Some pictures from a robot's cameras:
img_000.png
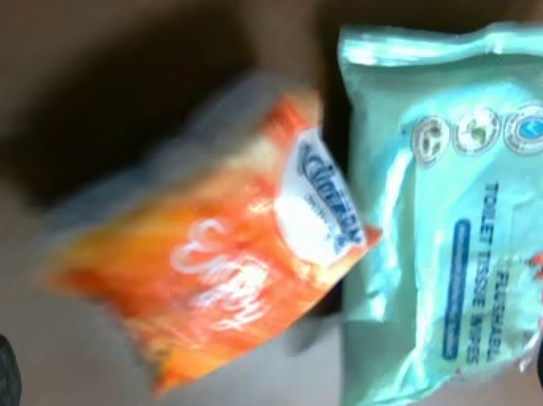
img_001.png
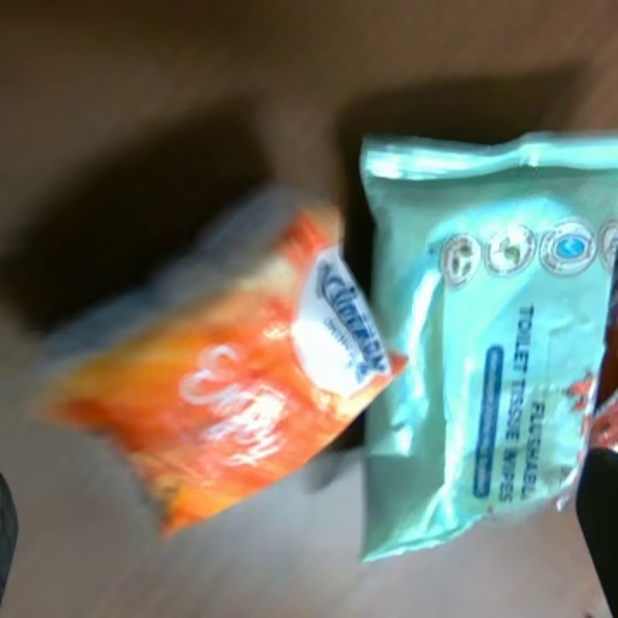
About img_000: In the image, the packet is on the right.
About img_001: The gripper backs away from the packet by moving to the left.
